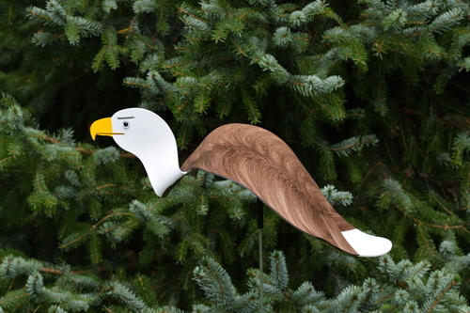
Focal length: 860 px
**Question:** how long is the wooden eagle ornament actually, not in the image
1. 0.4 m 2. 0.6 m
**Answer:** 2

